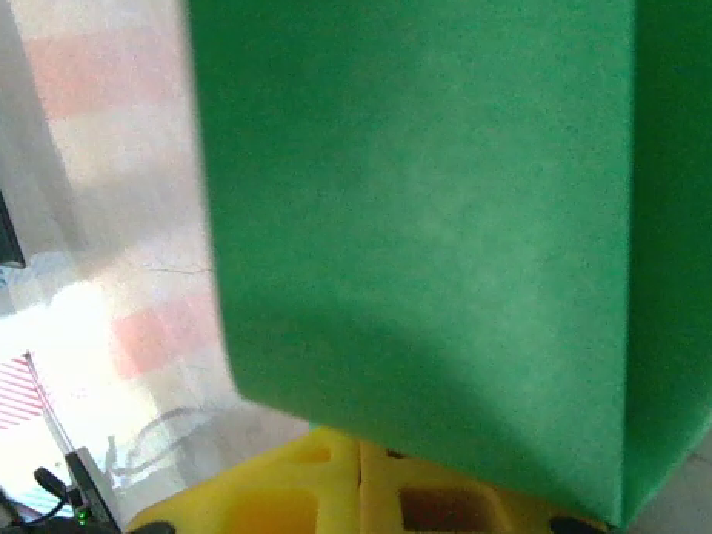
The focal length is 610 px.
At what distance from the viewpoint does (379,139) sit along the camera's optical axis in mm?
62

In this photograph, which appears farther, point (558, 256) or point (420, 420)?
point (420, 420)

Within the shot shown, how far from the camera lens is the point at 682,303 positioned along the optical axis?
0.155ft

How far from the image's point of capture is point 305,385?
0.09m

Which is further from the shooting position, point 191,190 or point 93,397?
point 93,397

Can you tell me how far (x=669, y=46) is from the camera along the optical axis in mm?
41

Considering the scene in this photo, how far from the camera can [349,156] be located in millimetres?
65

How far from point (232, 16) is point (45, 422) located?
0.81 m

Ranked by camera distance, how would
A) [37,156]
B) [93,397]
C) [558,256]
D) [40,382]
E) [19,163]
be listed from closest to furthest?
[558,256] → [37,156] → [19,163] → [93,397] → [40,382]

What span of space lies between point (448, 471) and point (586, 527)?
1.7 cm

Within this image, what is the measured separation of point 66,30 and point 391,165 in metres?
0.15

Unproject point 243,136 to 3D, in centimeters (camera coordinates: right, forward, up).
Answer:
(-1.5, 7.8, 1.7)

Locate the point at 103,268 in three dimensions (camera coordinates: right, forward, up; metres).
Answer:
(-0.094, 0.225, 0.000)

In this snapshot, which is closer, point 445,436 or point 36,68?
point 445,436

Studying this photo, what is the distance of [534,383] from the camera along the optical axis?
0.191ft

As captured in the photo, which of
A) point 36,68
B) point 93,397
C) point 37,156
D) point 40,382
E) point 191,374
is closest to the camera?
point 191,374

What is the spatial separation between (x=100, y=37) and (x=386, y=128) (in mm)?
118

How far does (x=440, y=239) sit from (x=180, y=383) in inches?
5.78

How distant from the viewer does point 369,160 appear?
6.4 cm

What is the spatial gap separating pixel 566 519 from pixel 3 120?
0.33 metres

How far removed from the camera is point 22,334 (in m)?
0.71

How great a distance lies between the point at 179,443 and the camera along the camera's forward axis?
214mm

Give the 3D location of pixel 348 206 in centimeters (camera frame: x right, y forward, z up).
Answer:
(-0.1, 6.8, 0.7)
